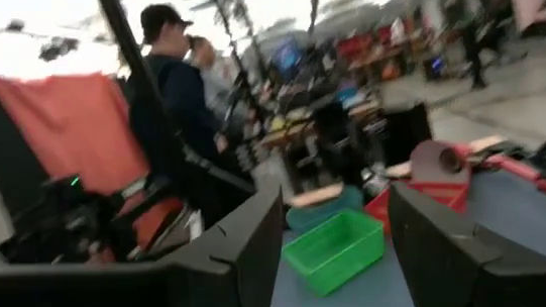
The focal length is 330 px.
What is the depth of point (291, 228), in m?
0.75
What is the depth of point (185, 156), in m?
0.75
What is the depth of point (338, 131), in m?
0.61
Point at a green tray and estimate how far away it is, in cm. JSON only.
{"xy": [315, 250], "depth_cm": 62.4}
